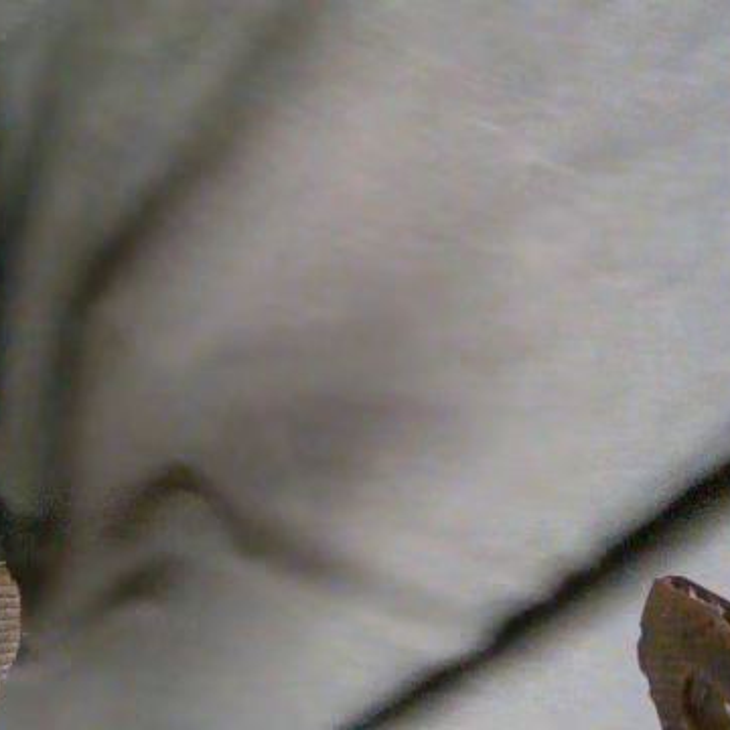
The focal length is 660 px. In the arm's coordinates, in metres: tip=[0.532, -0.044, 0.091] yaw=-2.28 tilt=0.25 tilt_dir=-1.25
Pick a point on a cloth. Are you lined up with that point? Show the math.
Cloth: at (278, 323)
Spot straight below the gripper: (287, 404)
Error right in the picture ≈ -0.002 m
Error up in the picture ≈ 0.024 m
Picture right, in the arm's axes = (cos(yaw), sin(yaw)) = (cos(-2.28), sin(-2.28)) = (-0.651, -0.759)
Picture up, in the arm's axes = (-sin(yaw), cos(yaw)) = (0.759, -0.651)
Move = error right · picture right + error up · picture up = -0.002 · (-0.651, -0.759) + 0.024 · (0.759, -0.651) = (0.020, -0.014) m
Goal = tip + move = (0.532, -0.044) + (0.020, -0.014) = (0.552, -0.058) m
Length of the move = √(0.020² + (-0.014)²) = 0.024 m
Lined up (within 0.02 m)? 0.024 ≥ 0.02, so no
